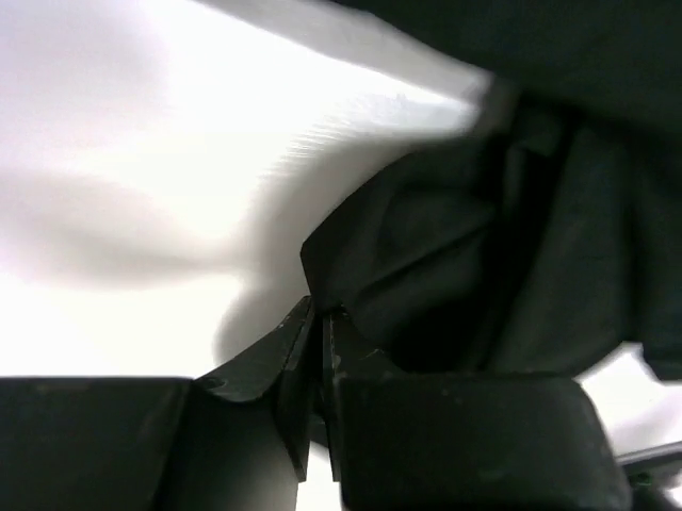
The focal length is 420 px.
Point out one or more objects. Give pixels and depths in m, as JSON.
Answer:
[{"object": "trousers", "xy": [501, 256], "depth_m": 0.200}]

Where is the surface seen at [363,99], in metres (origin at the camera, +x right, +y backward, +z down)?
(0.010, -0.161, -0.061)

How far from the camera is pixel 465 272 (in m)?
0.197

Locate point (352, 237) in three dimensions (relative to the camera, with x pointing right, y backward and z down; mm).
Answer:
(5, -162, -7)

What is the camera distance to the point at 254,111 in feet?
0.489

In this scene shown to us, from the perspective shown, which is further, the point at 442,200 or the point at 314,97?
the point at 442,200

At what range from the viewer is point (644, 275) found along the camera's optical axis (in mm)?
230

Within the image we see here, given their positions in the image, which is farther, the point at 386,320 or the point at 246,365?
the point at 386,320

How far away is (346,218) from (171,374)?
0.355 ft

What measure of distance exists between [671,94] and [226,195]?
0.603 feet

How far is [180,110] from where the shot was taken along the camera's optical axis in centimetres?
14.1

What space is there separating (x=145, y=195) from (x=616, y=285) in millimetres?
248

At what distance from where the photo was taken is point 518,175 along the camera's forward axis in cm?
18.4

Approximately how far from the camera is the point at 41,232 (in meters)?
0.143

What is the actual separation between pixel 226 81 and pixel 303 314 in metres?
0.084

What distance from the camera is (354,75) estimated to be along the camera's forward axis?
6.13 inches

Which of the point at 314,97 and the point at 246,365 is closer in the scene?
the point at 246,365

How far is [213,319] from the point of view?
183mm
